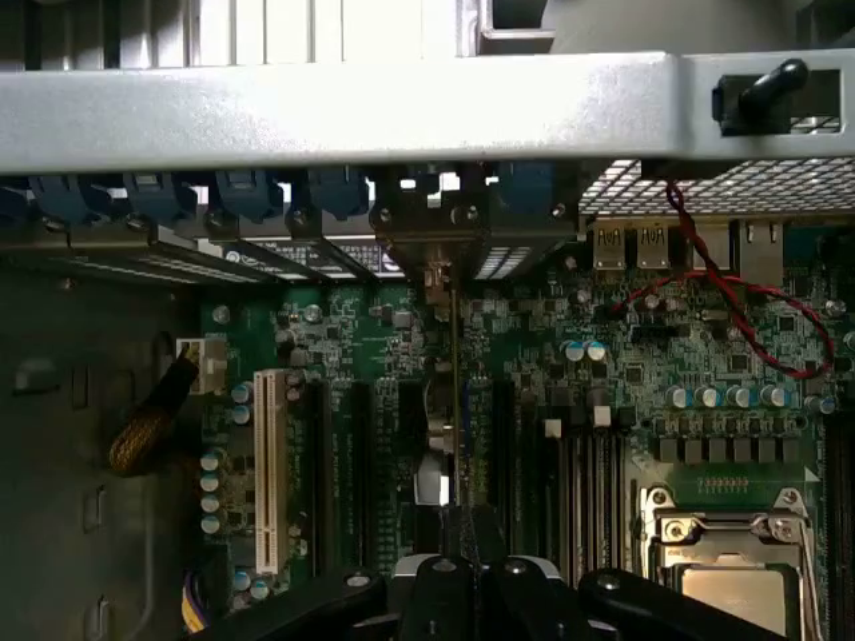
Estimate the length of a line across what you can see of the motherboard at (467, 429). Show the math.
Physical size ≈ 28.0 cm
Edge pixels: (202, 428), (838, 432)
Size in the image = √((838 − 202)² + (432 − 428)²) = 636 px
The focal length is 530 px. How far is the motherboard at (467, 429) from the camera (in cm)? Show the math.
Depth = focal length × physical size / size in the image = 530 × 28.0 / 636 = 23.3 cm
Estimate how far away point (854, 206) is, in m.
0.190
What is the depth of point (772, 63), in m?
0.082
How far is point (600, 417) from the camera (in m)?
0.213
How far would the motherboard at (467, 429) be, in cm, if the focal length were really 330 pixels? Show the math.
Depth = focal length × physical size / size in the image = 330 × 28.0 / 636 = 14.5 cm
